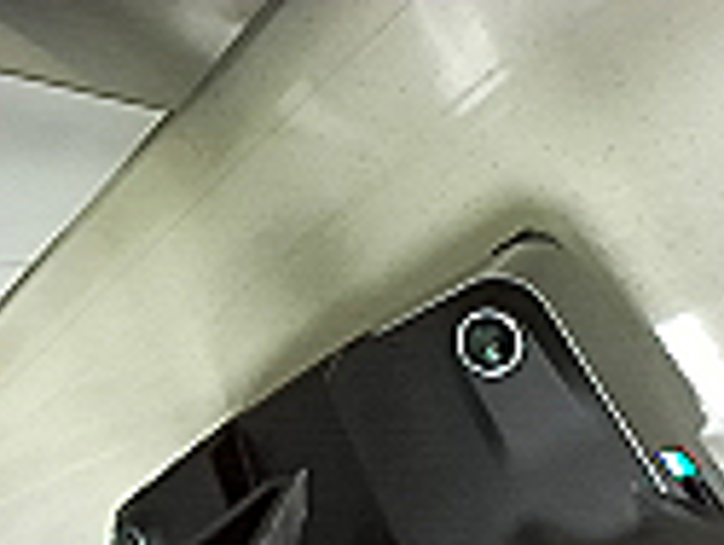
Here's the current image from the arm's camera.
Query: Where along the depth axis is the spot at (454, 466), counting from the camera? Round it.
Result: 43cm
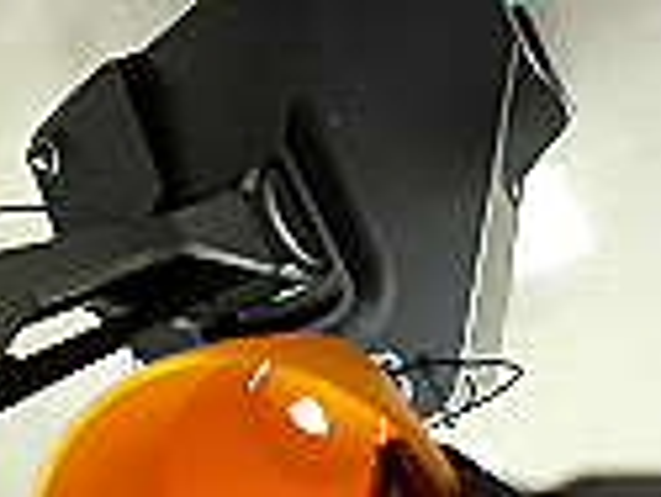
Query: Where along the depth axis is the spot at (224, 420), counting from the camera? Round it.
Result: 17cm
